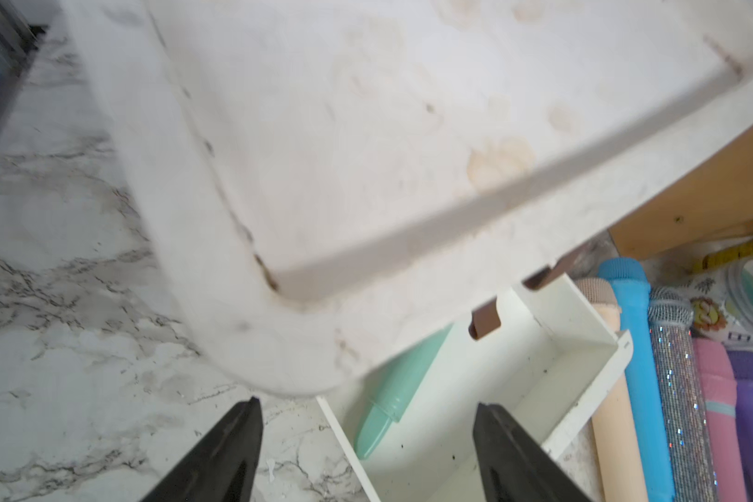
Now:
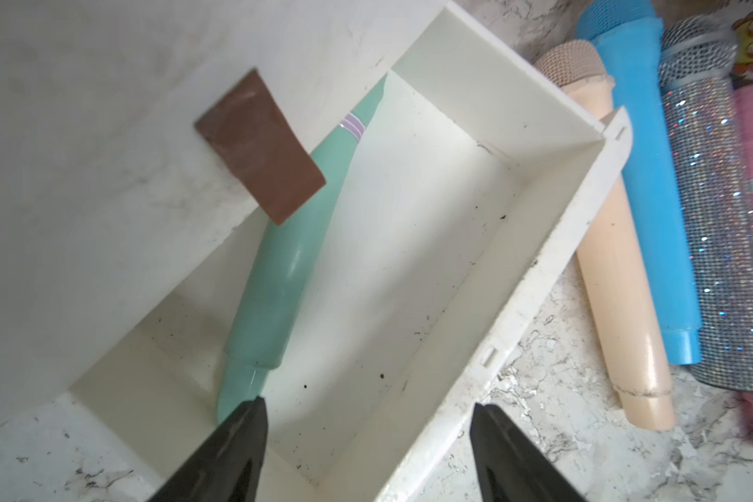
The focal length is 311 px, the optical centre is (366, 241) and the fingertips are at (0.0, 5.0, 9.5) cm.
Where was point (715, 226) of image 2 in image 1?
[682, 424]
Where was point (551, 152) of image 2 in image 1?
[582, 340]
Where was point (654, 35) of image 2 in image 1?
[645, 291]
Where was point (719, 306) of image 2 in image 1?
[686, 483]
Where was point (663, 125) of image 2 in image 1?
[650, 345]
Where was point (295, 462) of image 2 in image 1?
out of view
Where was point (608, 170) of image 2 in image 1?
[618, 365]
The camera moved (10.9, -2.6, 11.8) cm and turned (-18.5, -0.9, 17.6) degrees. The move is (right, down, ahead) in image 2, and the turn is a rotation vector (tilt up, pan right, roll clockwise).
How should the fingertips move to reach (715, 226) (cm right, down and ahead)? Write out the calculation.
In image 1: (682, 424)
Lens distortion: small, but non-square pixels can throw off triangulation
Depth ~ 18.8 cm
Right of the camera = (x - centre x) * depth / focal length = (715 - 366) * 18.8 / 311 = 21.1 cm
Down from the camera = (y - centre y) * depth / focal length = (226 - 241) * 18.8 / 311 = -0.9 cm
From the fingertips = (right, down, depth) - fingertips = (21.1, -0.9, 18.8) - (0.0, 5.0, 9.5) = (21.1, -5.9, 9.3) cm
Between the fingers? no
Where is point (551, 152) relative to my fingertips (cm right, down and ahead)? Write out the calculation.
In image 1: (582, 340)
Lens distortion: small
Corrected for the turn = (582, 340) rotated by (18.5, 0.9, -17.6) degrees = (591, 169)
Parallax in x = 591 - 551 = 40 px
Pixels from centre = 591 - 366 = 225 px
Depth = (focal length * move right - pixels from centre * move ahead) / parallax = (311 * 10.9 - 225 * 11.8) / 40 = (3389.9 - 2655) / 40 = 734.9 / 40 = 18.4 cm
Right of the camera ~ 10.9 cm
Down from the camera ~ -5.0 cm
From the fingertips = (right, down, depth) - fingertips = (10.9, -5.0, 18.4) - (0.0, 5.0, 9.5) = (10.9, -10.0, 8.9) cm
Between the fingers? no
